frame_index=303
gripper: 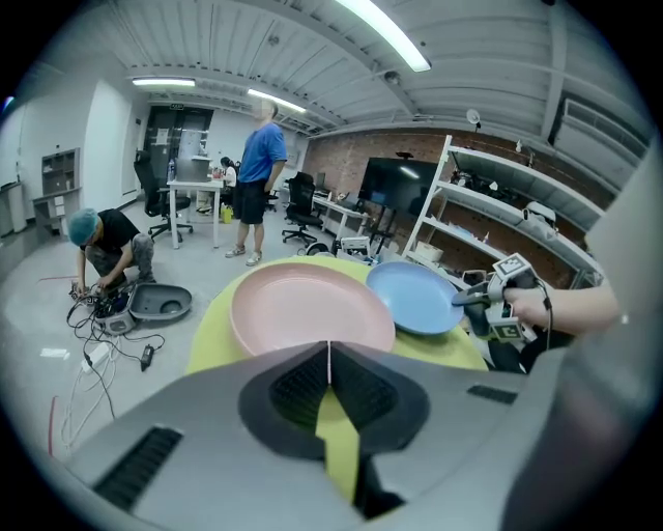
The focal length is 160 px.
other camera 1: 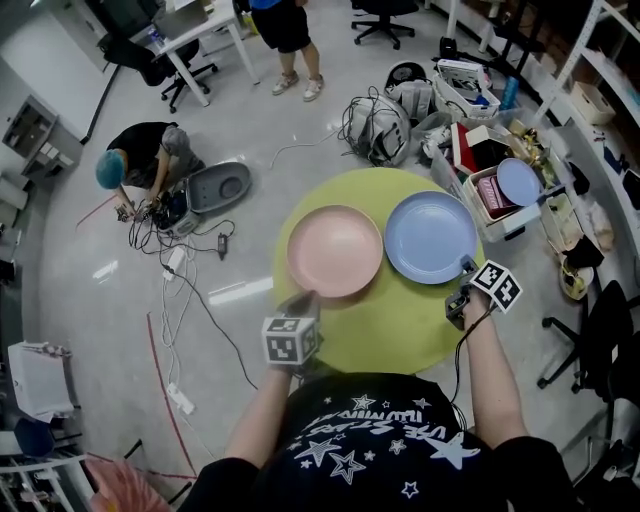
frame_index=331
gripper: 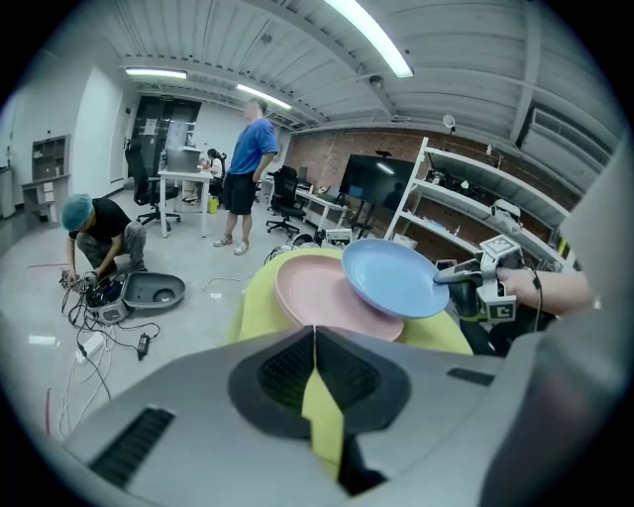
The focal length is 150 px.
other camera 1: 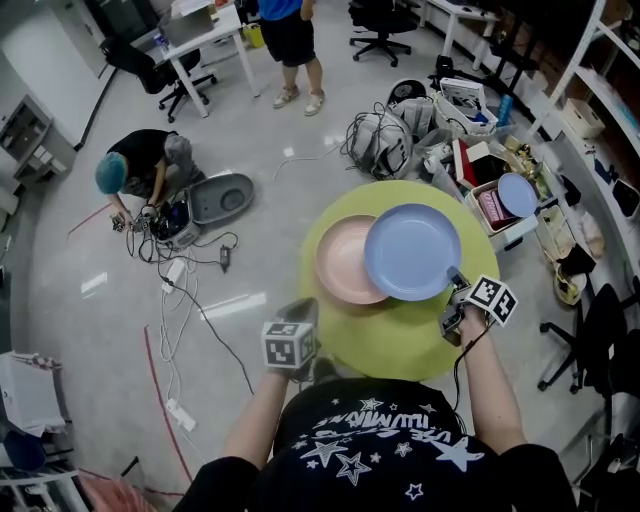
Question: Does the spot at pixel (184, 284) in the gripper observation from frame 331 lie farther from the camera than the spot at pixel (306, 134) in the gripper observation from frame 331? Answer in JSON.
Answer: {"result": false}

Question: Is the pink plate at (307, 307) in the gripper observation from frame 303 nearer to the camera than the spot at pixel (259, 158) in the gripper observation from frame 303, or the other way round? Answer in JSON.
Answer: {"result": "pink plate at (307, 307) in the gripper observation from frame 303"}

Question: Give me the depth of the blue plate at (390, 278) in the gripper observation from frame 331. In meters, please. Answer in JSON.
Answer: {"result_m": 0.32}

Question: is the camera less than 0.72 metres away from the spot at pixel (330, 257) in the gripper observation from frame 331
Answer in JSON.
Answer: {"result": true}

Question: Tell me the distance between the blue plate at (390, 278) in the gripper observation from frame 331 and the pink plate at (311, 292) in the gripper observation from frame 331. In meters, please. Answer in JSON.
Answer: {"result_m": 0.19}

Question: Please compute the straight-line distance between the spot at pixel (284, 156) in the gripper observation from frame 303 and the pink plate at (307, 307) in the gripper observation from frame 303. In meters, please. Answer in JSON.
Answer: {"result_m": 1.39}

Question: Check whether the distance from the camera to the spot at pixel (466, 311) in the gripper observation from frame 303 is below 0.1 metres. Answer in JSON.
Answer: {"result": false}

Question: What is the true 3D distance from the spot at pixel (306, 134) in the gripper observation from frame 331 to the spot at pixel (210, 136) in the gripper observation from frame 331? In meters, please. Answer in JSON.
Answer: {"result_m": 2.87}

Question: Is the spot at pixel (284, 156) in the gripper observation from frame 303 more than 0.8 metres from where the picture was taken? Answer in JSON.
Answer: {"result": true}

